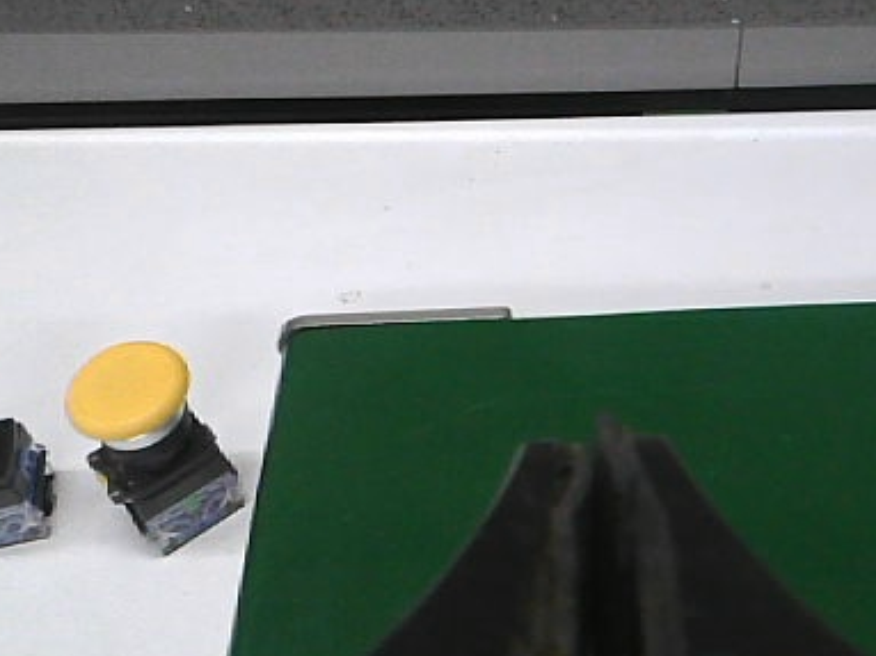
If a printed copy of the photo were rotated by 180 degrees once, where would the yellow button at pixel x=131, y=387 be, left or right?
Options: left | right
right
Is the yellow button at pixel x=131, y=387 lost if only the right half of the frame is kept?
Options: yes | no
yes
